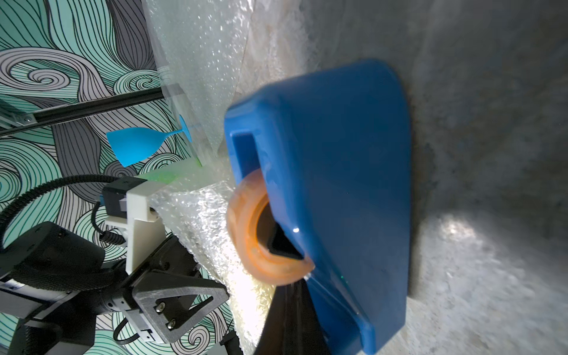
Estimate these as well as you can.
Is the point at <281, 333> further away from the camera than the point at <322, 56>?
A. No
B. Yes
A. No
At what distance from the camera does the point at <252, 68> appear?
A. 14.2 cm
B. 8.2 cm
A. 14.2 cm
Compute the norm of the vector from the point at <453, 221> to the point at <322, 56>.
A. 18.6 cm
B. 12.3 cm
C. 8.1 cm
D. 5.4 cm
C. 8.1 cm
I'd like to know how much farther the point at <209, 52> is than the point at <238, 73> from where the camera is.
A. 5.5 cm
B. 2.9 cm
B. 2.9 cm
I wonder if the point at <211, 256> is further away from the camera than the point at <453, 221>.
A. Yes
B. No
A. Yes
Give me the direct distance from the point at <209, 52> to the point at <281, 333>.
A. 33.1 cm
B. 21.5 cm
B. 21.5 cm
